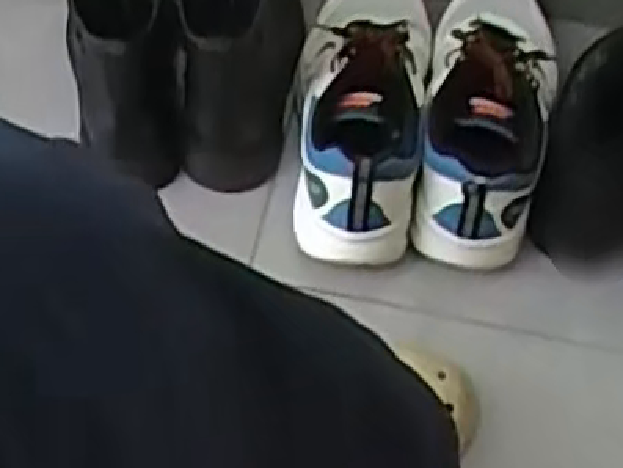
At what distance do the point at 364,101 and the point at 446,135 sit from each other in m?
0.069

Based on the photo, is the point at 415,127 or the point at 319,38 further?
the point at 319,38

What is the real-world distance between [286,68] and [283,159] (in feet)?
0.255

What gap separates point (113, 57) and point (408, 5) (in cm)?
30.0

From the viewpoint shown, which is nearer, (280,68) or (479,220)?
(479,220)

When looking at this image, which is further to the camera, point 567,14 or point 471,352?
point 567,14

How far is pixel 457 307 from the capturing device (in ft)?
2.703

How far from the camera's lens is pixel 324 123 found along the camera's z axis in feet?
2.699

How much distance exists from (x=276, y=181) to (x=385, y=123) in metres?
0.107

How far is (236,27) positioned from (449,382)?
0.299m

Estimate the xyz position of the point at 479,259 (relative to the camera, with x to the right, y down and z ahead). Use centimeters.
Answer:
(12.9, 2.0, 81.3)

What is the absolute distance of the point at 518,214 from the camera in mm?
804

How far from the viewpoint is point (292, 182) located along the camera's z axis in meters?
0.879

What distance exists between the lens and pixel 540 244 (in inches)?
32.32

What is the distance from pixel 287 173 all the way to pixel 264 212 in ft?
0.135

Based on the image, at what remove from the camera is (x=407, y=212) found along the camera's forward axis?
80.2cm

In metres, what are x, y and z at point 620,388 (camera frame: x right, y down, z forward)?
(0.229, 0.115, 0.785)

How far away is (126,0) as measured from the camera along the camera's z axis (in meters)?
0.834

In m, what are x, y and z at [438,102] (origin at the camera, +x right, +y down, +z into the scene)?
(0.098, -0.101, 0.813)

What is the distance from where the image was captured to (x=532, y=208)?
81.4 centimetres

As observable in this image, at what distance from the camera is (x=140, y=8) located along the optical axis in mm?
809
